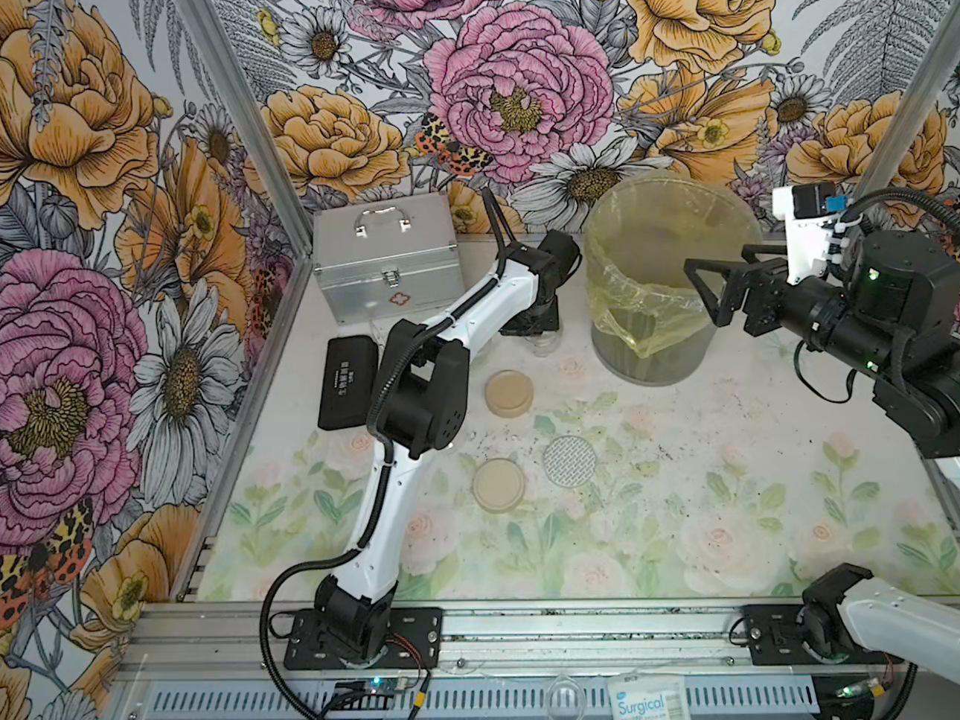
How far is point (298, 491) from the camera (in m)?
0.881
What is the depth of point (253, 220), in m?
1.073
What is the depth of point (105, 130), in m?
0.716
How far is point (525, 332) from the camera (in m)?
0.922
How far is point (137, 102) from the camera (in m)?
0.768
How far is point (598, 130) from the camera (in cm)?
107.0
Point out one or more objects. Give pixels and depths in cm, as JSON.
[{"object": "loose beige lid", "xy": [508, 394], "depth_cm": 98.7}, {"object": "peeled foil seal disc", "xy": [569, 460], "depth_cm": 90.4}]
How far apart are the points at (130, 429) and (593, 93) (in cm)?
87.7
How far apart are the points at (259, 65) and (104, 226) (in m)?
0.406
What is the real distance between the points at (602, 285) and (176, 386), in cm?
65.9
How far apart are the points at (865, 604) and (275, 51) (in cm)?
114.7
